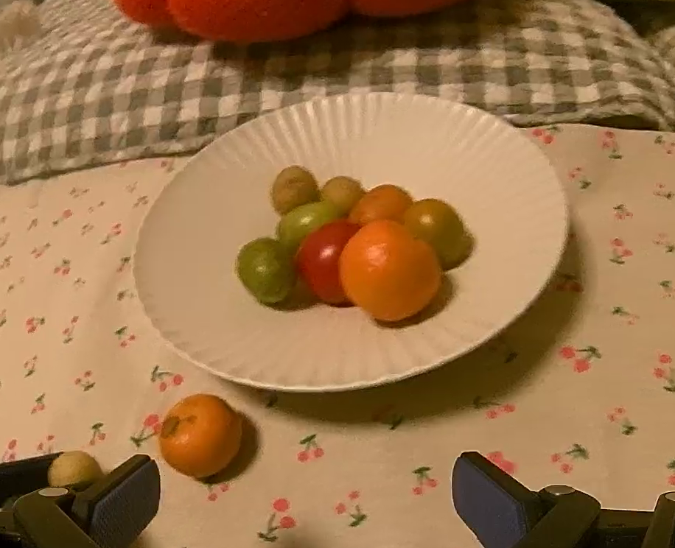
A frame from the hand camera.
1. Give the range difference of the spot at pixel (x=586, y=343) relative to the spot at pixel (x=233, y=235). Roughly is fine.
approximately -7 cm
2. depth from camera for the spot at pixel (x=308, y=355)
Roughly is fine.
approximately 22 cm
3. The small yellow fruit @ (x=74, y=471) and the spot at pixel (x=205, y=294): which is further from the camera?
the spot at pixel (x=205, y=294)
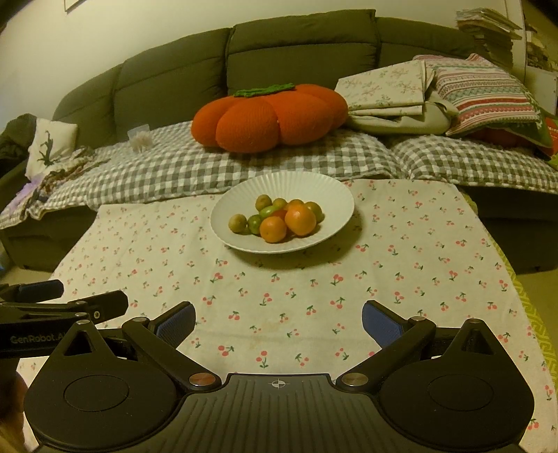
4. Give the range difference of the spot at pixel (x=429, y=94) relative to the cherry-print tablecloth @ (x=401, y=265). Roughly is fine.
approximately 22 cm
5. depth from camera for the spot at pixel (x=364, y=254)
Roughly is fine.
approximately 34 cm
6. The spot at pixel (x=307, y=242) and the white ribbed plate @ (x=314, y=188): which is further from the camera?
the white ribbed plate @ (x=314, y=188)
